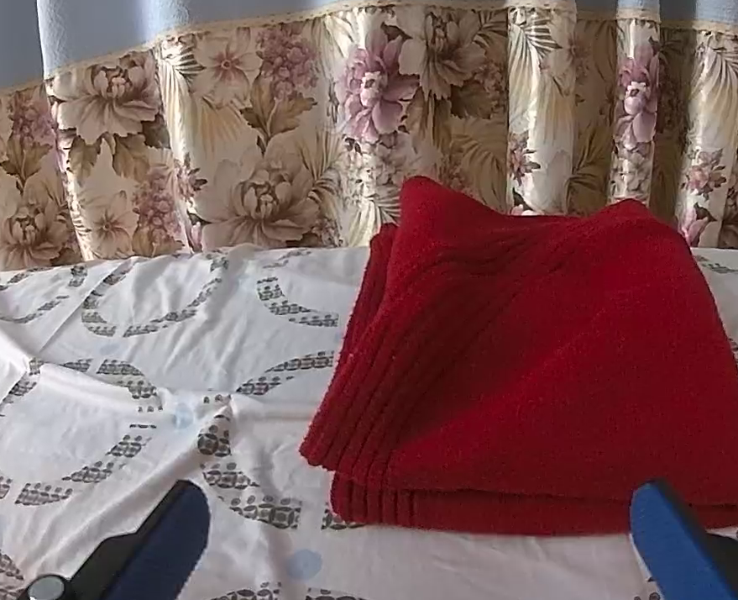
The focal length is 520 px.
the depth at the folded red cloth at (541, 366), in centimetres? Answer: 22.0 cm.
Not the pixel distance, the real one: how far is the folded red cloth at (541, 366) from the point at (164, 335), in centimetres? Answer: 31.2 cm.
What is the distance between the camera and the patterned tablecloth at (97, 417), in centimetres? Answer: 32.0 cm.
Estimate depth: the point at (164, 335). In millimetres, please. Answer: 409 mm.
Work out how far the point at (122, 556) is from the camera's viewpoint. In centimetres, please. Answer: 7.0 cm.
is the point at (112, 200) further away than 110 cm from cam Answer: No.
